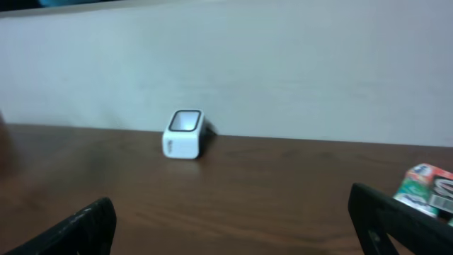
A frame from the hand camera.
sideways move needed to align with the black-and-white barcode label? 12.3 in to the right.
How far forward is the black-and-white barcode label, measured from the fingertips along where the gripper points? 7.3 in.
